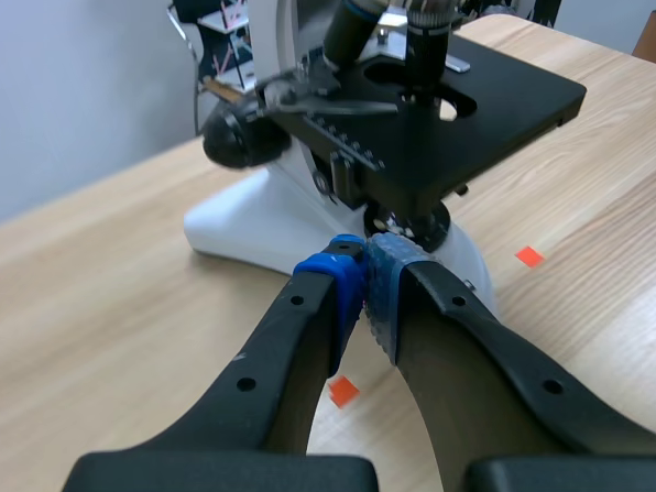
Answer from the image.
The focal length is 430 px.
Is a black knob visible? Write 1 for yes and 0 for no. 1
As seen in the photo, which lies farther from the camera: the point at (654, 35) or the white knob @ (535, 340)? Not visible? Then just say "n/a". n/a
